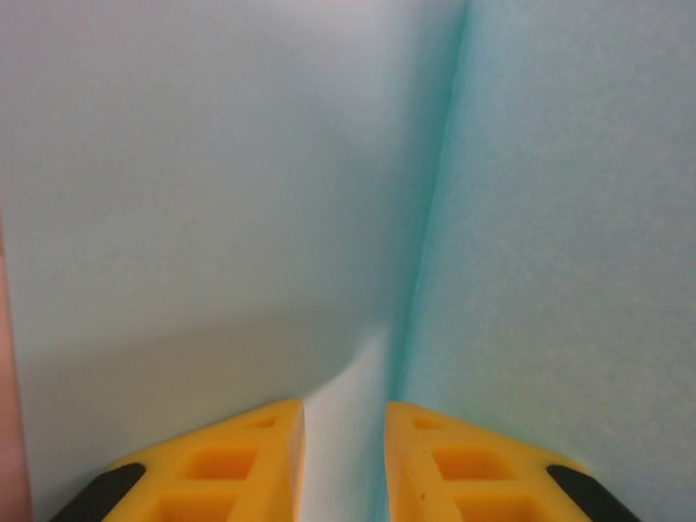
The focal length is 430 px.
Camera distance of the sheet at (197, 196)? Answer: 6 cm or so.
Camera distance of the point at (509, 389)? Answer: 8 cm or so.
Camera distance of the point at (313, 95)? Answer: 7 cm or so.
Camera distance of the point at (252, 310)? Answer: 7 cm or so.
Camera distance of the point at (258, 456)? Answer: 7 cm or so.
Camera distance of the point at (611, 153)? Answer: 6 cm or so.
